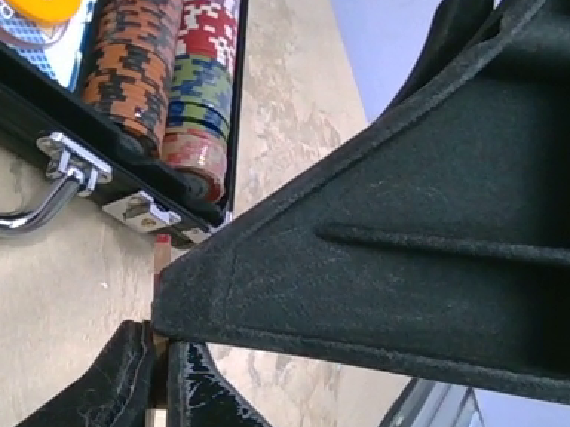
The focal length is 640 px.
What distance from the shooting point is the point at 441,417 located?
595 millimetres

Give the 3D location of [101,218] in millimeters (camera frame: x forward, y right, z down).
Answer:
(287, -85, 2)

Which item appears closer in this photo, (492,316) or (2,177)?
(492,316)

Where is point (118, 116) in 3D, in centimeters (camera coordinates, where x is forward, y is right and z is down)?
(25.1, -6.8, -3.9)

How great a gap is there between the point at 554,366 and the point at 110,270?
20.8 centimetres

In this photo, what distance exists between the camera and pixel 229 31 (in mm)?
337

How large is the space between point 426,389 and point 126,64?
0.44 meters

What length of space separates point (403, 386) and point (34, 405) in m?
0.38

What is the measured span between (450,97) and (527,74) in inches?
0.55

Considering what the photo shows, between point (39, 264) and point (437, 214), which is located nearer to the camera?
point (437, 214)

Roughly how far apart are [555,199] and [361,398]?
0.38 metres

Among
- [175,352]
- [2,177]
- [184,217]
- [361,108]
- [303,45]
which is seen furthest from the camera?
[361,108]

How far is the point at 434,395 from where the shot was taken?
60.0 cm

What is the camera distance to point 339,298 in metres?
0.12

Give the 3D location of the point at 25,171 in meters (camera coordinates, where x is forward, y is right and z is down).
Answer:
(0.250, -0.106, -0.017)

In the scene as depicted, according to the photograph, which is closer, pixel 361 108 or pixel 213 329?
pixel 213 329

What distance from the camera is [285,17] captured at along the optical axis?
0.53 m

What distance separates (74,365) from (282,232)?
0.556ft

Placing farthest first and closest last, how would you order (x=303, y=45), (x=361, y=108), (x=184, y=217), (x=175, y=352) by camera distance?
(x=361, y=108)
(x=303, y=45)
(x=184, y=217)
(x=175, y=352)

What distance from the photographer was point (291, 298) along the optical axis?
0.394ft

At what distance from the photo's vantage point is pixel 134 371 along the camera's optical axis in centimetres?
10.4

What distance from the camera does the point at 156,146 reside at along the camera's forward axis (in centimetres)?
26.2

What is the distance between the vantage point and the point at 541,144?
0.12 meters
